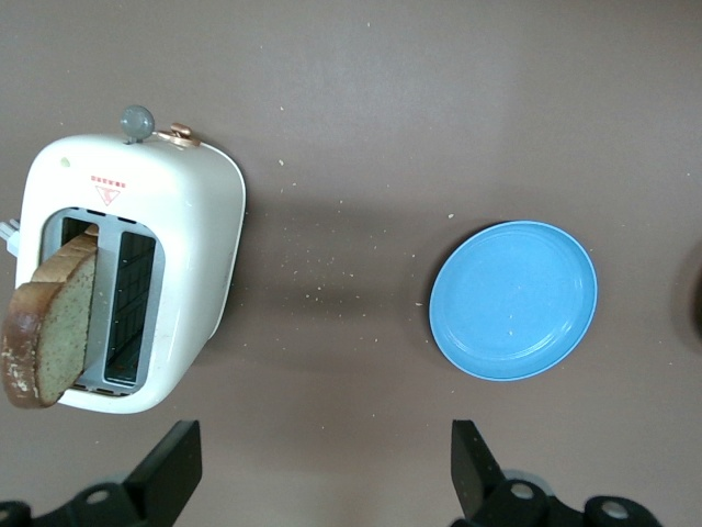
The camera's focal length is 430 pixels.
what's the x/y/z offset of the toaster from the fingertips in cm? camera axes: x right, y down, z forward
[-12.7, -11.5, 13.8]
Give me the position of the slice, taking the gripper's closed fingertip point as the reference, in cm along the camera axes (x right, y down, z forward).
[-18.4, -2.4, 10.0]
